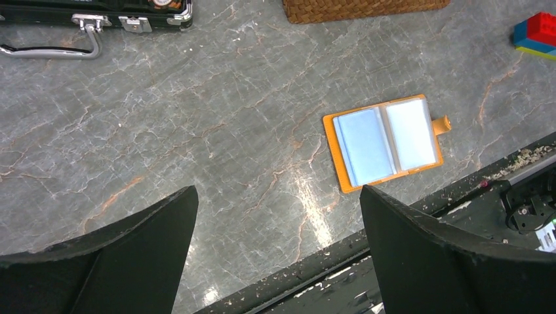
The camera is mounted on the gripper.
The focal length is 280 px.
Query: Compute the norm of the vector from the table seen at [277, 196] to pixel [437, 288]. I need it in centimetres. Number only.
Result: 27.9
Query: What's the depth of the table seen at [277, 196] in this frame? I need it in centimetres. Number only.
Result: 35.1
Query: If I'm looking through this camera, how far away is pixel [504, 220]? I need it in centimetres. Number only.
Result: 42.0
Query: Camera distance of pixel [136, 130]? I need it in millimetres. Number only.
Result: 323
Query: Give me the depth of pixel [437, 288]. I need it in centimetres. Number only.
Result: 7.7
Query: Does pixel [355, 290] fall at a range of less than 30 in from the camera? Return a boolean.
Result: True
